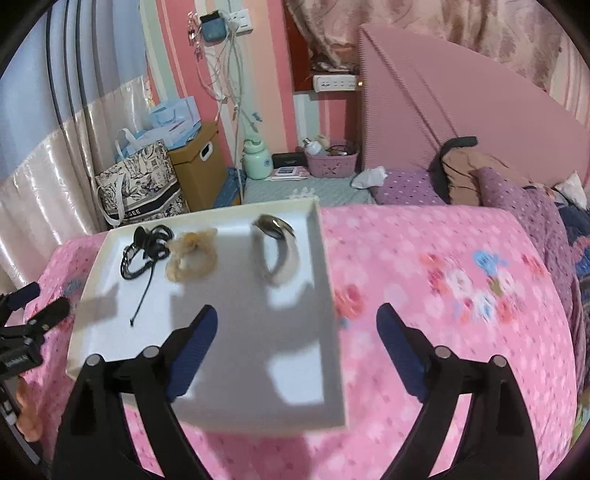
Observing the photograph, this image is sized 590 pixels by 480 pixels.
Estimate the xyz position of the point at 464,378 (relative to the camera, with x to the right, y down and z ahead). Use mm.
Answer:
(57, 46, 50)

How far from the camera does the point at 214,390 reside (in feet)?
0.54

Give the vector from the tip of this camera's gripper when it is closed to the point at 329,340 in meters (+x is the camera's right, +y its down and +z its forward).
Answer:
(0.028, 0.047, 0.051)

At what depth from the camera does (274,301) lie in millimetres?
219

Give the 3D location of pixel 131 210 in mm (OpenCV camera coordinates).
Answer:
(-462, -89, 516)

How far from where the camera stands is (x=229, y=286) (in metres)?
0.23

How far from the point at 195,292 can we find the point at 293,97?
0.75 meters

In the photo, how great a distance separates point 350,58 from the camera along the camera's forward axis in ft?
1.90

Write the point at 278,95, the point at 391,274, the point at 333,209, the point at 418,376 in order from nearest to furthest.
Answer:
the point at 418,376
the point at 391,274
the point at 333,209
the point at 278,95

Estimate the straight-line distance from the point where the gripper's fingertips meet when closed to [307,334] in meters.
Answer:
0.08

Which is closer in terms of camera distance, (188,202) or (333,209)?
(333,209)

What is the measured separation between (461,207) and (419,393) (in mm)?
326

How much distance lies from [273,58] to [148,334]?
818mm

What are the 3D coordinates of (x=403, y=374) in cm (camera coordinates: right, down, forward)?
(4.3, 5.3, 7.3)

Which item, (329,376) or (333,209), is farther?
(333,209)

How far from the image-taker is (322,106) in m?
0.73

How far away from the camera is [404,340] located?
77mm

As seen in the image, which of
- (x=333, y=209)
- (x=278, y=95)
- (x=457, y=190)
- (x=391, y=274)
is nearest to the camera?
(x=391, y=274)

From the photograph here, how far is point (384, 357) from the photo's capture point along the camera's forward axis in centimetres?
16.9

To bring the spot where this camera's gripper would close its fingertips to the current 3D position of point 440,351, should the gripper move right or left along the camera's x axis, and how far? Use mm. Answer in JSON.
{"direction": "right", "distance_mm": 54}

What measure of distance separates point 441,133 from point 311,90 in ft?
1.60

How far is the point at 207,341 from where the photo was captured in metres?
0.09

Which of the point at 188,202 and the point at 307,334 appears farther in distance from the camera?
the point at 188,202

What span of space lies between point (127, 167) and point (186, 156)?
0.19 meters

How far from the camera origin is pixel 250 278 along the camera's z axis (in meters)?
0.24

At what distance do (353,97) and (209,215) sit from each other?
0.72 metres

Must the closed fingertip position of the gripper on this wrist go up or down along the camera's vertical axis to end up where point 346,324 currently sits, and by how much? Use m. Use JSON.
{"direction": "down", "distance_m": 0.038}
